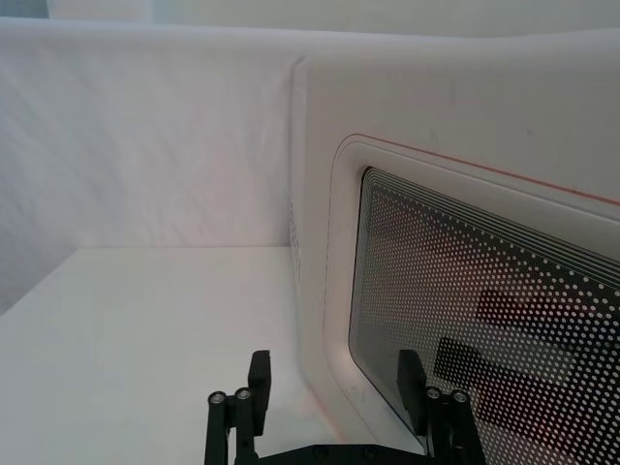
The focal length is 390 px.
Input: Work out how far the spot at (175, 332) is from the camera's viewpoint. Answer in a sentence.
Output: The estimated depth of the spot at (175, 332) from the camera is 38.3 cm.
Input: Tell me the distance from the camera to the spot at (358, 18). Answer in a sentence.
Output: The depth of the spot at (358, 18) is 57.4 cm.
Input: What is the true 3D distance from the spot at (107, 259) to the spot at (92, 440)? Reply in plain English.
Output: Straight-line distance, the spot at (107, 259) to the spot at (92, 440): 31.2 cm.
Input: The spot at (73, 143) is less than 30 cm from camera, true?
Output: no
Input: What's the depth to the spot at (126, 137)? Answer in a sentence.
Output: By my estimate, the spot at (126, 137) is 50.6 cm from the camera.
